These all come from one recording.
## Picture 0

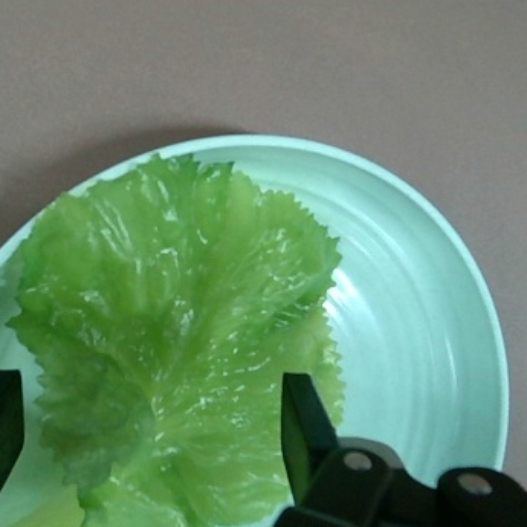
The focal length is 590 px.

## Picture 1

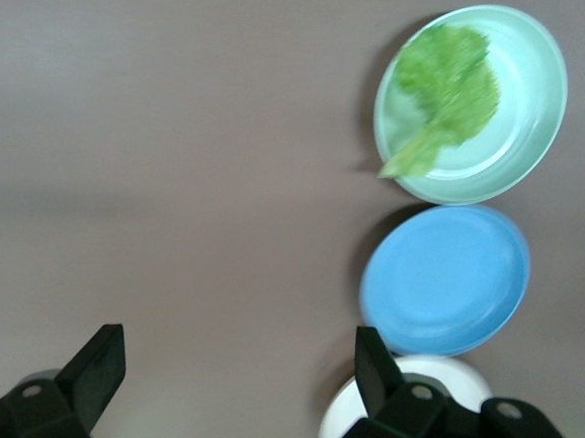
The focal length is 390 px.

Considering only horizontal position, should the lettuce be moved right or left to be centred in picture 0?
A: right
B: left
A
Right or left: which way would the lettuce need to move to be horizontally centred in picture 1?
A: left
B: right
A
